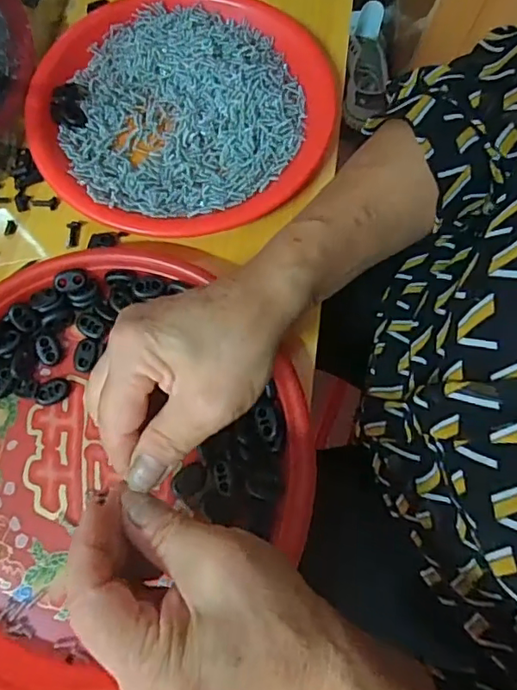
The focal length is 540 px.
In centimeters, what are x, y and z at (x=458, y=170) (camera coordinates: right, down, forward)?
(11.2, -10.1, 30.7)

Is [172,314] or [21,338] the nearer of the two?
[172,314]

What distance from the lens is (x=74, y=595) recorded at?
221 mm

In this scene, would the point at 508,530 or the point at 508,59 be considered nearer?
the point at 508,530

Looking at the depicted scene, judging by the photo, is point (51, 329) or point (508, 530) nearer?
point (508, 530)

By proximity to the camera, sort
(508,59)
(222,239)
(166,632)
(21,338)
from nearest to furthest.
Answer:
(166,632) < (508,59) < (21,338) < (222,239)

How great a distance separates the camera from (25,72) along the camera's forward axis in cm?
38.2

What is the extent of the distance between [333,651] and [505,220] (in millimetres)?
192

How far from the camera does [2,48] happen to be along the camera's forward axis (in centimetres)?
37.6

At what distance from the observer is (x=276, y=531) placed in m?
0.328

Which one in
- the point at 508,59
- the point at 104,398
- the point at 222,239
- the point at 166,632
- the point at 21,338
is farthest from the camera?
the point at 222,239

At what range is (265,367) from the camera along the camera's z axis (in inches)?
9.66

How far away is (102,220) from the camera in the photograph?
1.169ft

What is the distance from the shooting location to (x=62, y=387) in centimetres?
34.3

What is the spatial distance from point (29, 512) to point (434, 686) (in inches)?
8.57

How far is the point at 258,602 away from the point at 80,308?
0.209 m

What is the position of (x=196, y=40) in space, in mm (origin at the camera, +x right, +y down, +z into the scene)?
(-48, -238, 384)

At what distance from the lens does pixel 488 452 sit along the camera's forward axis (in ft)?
0.831

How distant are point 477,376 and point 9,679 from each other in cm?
26.7

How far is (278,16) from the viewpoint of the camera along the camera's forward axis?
41.3cm

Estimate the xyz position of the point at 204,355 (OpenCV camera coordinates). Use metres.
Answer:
(-0.024, 0.002, 0.235)

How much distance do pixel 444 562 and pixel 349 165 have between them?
0.247m

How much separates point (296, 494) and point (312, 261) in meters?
0.136
